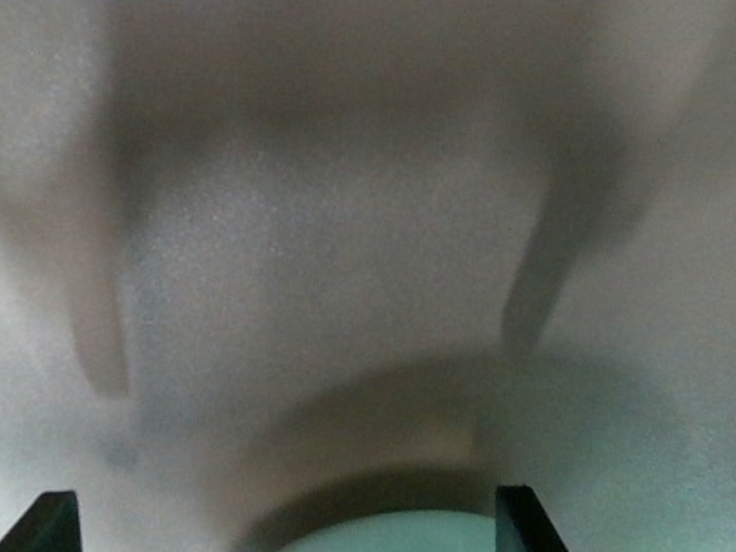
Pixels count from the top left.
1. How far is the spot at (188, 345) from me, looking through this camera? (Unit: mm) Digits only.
155
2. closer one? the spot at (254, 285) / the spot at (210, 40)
spot at (210, 40)
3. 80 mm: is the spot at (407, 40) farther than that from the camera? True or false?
True.
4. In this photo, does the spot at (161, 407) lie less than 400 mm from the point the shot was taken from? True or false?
True.
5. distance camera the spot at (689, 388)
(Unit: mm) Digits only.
190
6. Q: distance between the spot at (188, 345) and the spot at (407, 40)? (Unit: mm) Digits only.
81
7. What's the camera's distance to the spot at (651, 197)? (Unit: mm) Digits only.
147
